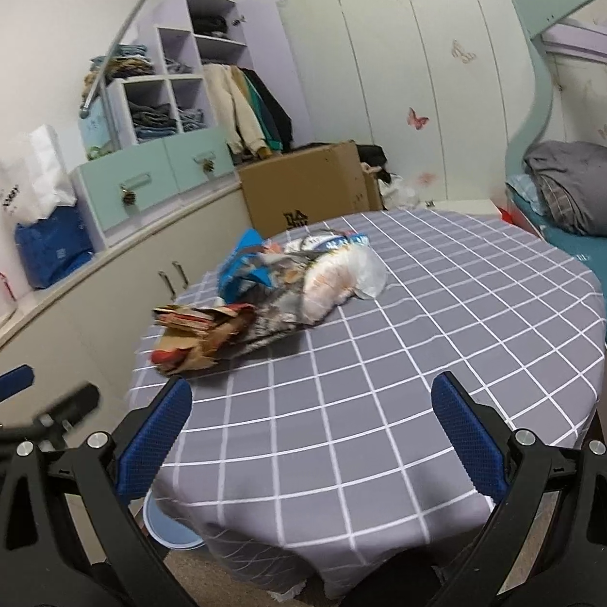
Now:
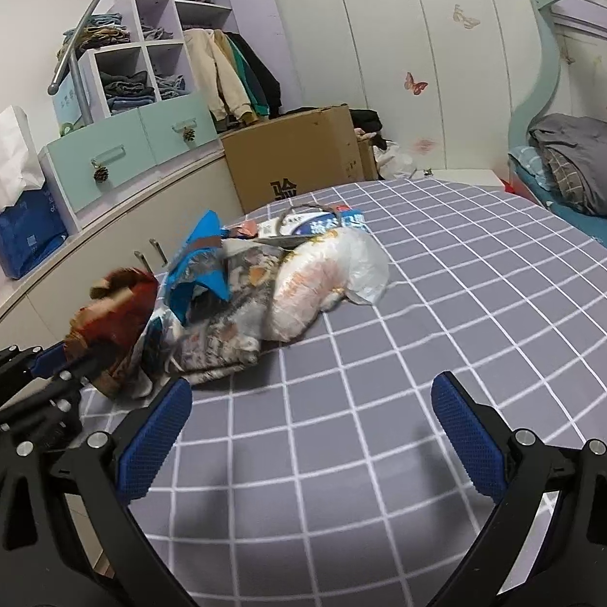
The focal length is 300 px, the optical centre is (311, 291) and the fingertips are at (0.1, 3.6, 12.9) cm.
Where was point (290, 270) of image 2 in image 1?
[315, 272]
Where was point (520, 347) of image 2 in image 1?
[504, 343]
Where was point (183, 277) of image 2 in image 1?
[238, 272]
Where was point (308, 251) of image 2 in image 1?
[327, 260]
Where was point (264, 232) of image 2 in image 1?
[289, 249]
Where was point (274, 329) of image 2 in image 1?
[304, 313]
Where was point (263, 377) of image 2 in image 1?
[295, 348]
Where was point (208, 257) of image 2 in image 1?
[256, 260]
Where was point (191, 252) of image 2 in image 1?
[242, 256]
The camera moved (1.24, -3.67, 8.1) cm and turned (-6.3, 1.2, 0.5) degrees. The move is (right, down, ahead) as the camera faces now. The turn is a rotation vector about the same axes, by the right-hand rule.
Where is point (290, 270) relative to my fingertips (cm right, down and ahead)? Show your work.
Match in image 1: (315, 272)
Lens distortion: small
Without the rotation = (315, 272) rotated by (6.3, -1.2, -0.5) degrees = (308, 239)
Shift in y = 239 − 270 = -31 px
Pixels from centre = 239 − 291 = -52 px
Depth = (focal length × move down − pixels from centre × move ahead) ÷ shift = (300 × (-3.67) − (-52) × 8.1) ÷ (-31) = (-1101 − (-421.2)) ÷ (-31) = -679.8 ÷ (-31) = 21.9 cm
Right of the camera = (x − centre x) × depth ÷ focal length = (290 − 311) × 21.9 ÷ 300 = -1.5 cm
Down from the camera = (y − centre y) × depth ÷ focal length = (270 − 291) × 21.9 ÷ 300 = -1.5 cm
Offset = (right, down, depth) − fingertips = (-1.5, -1.5, 21.9) − (0.1, 3.6, 12.9) = (-1.6, -5.1, 9.0) cm
Between the fingers? no
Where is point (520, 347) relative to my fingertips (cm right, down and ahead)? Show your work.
Match in image 1: (504, 343)
Lens distortion: too large to triangulate
Estimated depth ≈ 15.8 cm
Right of the camera ≈ 13.6 cm
Down from the camera ≈ 3.7 cm
Offset = (right, down, depth) − fingertips = (13.6, 3.7, 15.8) − (0.1, 3.6, 12.9) = (13.5, 0.1, 2.9) cm
Between the fingers? no
